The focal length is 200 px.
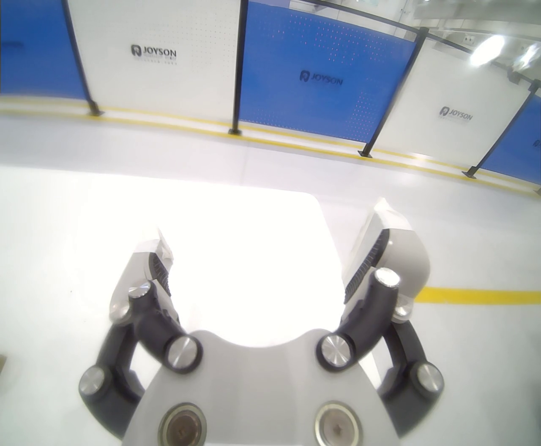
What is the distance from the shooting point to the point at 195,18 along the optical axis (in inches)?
58.42

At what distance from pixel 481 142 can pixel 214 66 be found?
2.883 m

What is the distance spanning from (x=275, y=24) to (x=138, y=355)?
2.086 m

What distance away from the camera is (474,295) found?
3.967 feet

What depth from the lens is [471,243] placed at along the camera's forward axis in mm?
1551

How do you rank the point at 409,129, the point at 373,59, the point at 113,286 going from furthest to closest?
1. the point at 409,129
2. the point at 373,59
3. the point at 113,286

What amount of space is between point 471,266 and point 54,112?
386.5 cm

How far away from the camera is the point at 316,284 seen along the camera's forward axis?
310mm

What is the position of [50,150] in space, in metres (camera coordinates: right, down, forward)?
(-1.710, -0.484, 1.468)

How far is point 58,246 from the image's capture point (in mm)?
287

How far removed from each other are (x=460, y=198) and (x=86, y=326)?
9.281ft

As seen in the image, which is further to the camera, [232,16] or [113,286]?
[232,16]

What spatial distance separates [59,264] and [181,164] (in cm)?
146.8

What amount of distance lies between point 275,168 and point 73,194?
1513 millimetres

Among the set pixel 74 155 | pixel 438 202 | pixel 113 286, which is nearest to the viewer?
pixel 113 286

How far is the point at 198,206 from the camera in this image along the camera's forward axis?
1.293ft

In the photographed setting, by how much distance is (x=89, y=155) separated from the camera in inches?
59.00

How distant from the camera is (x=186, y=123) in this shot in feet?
6.499

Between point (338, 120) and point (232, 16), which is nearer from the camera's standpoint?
point (232, 16)

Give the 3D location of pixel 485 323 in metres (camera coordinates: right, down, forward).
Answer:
(1.291, 0.660, 1.088)

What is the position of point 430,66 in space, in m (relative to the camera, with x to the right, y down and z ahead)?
(1.416, -1.277, 1.661)

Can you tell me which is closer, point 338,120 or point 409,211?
point 409,211

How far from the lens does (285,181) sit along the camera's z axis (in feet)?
5.485
